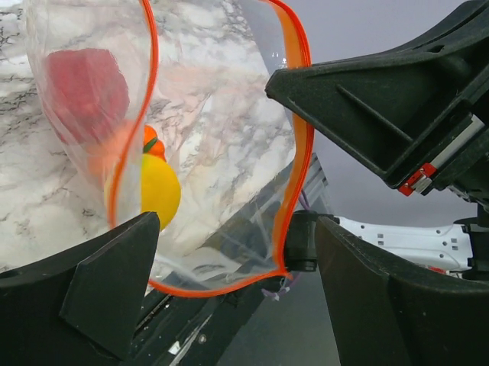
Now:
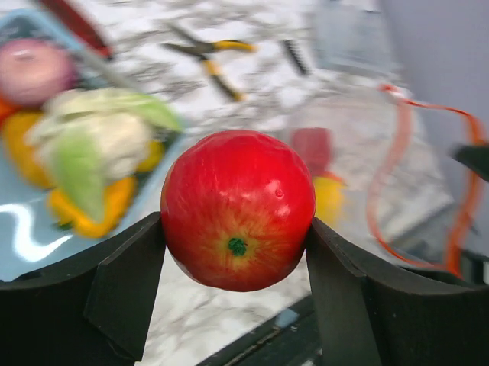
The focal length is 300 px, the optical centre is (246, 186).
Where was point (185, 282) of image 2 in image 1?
out of view
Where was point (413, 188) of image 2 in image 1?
[262, 143]
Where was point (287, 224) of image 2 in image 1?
moved
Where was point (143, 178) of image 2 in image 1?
out of view
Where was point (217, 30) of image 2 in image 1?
out of view
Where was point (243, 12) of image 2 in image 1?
out of view
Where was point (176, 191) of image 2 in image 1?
moved
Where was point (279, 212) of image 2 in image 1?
moved
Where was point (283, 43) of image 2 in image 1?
out of view
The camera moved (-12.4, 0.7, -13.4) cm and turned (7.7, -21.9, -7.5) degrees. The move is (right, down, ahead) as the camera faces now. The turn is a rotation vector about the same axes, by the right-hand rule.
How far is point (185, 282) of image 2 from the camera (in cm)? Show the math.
In image 1: out of view, so can't triangulate
Depth by eye ≈ 40.5 cm
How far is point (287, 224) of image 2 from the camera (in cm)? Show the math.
In image 1: it moved, so can't triangulate
Depth by eye ≈ 12.2 cm
